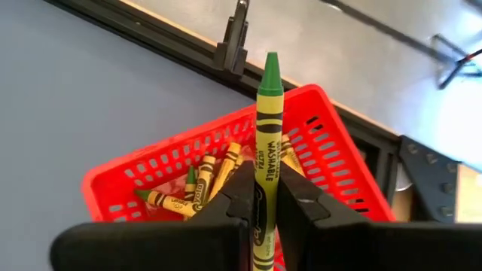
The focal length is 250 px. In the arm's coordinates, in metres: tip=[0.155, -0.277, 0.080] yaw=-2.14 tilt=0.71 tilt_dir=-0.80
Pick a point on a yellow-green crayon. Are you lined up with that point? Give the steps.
Yellow-green crayon: at (269, 98)
Where the gripper would land if it went straight down: (231, 192)
Gap right in the picture ≈ -0.008 m (as if seen from straight overhead; perspective puts the point's pixel right of the landing spot)
Gap up in the picture ≈ 0.020 m
Picture right, in the arm's axes = (cos(yaw), sin(yaw)) = (cos(-2.14), sin(-2.14)) = (-0.539, -0.842)
Picture up, in the arm's axes = (-sin(yaw), cos(yaw)) = (0.842, -0.539)
Move = gap right * picture right + gap up * picture up = -0.008 * (-0.539, -0.842) + 0.020 * (0.842, -0.539) = (0.021, -0.004) m
New position = tip + move = (0.155, -0.277) + (0.021, -0.004) = (0.176, -0.281) m
Length of the move = sqrt(0.021^2 + (-0.004)^2) = 0.021 m
Lined up (within 0.02 m)? 0.021 >= 0.02, so no
